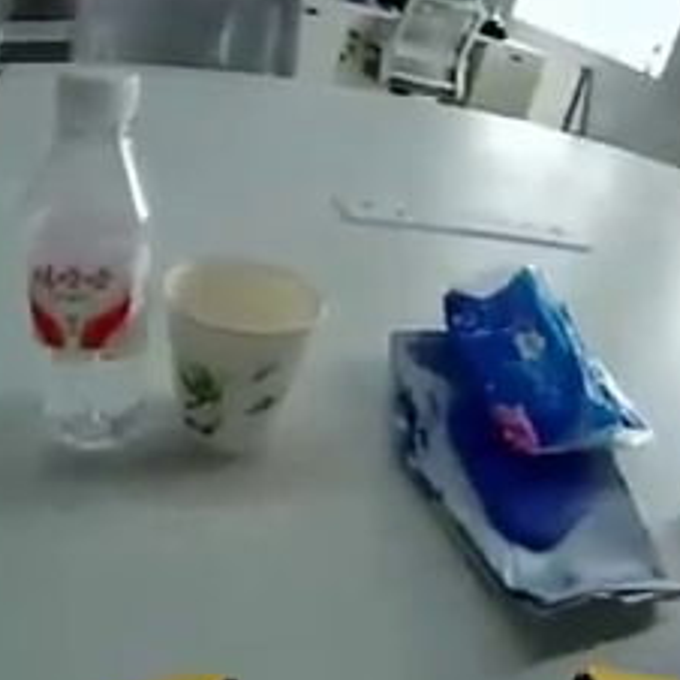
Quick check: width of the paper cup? I'd estimate 6.2 cm.
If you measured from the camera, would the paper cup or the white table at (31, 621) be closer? Going with the white table.
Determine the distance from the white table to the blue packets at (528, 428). I'd say 26.5 cm.
